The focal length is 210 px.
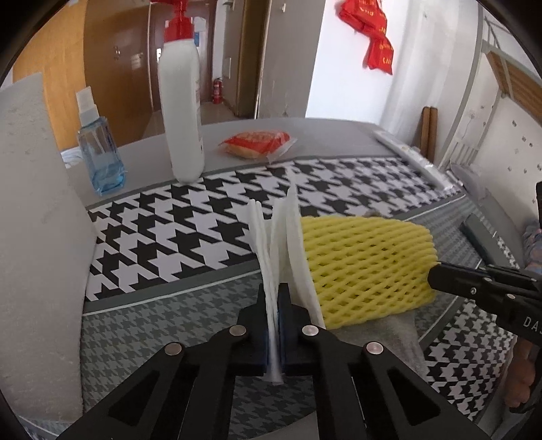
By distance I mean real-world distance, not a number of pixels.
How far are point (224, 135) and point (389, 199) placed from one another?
0.244 m

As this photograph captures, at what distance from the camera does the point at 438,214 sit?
0.722ft

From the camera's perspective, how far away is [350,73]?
37.85 inches

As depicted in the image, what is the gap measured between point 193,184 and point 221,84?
3.484m

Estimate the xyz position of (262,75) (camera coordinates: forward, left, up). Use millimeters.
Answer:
(1471, 95, 1440)

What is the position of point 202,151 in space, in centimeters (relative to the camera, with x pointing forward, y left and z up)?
(19.8, 7.4, 8.8)

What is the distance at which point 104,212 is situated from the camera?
166 mm

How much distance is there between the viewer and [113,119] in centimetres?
100.2

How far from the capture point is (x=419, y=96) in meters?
1.224

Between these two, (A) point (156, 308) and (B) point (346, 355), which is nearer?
(B) point (346, 355)

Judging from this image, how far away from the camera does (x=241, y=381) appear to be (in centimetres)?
9.6

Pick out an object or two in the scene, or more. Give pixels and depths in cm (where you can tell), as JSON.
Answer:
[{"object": "red snack packet", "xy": [259, 142], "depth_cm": 23.0}, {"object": "white foam box", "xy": [34, 237]}, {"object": "grey cloth", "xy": [383, 333], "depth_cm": 11.5}, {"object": "white pump bottle", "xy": [181, 112], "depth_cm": 14.6}, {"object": "blue spray bottle", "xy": [100, 152]}, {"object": "white foam sheet", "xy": [276, 244], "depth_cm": 13.6}]

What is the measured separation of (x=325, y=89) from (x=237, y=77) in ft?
5.172

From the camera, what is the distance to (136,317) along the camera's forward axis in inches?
4.32

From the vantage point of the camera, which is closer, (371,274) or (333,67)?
(371,274)

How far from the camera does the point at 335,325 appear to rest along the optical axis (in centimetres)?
11.0

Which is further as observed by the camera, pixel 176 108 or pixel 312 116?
pixel 312 116

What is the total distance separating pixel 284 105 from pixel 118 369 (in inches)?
63.79
